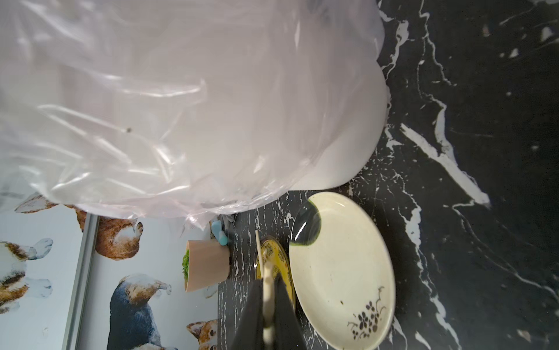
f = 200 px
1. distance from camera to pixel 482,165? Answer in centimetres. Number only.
12.7
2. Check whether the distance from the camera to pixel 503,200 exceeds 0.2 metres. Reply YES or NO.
NO
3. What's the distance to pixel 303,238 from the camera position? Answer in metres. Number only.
0.272
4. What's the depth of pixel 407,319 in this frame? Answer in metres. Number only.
0.159
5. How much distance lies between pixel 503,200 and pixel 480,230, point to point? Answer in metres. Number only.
0.021
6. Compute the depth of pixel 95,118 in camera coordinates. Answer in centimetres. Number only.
7.9
